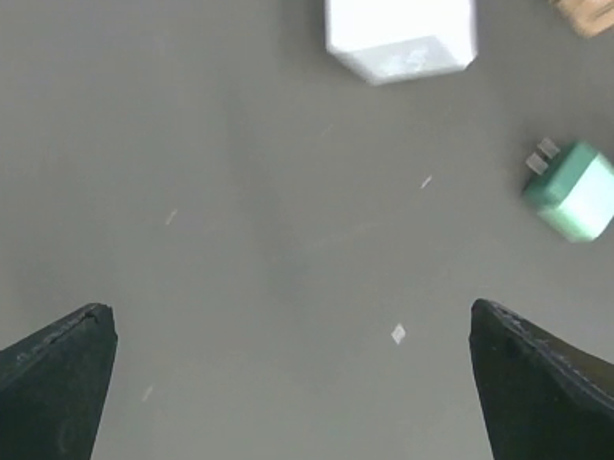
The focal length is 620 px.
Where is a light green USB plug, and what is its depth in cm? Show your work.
Pixel: (577, 190)
Endpoints: (532, 154), (611, 218)
Apparent size = √((611 − 532)² + (218 − 154)²) = 102 px
Physical size ≈ 6.0 cm
Depth = focal length × physical size ÷ apparent size = 620 × 6.0 ÷ 102 = 36.5 cm
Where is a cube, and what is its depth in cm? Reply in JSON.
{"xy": [401, 21], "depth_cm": 29.4}
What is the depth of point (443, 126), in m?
0.37
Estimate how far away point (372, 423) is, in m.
0.34
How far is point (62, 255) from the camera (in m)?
0.31
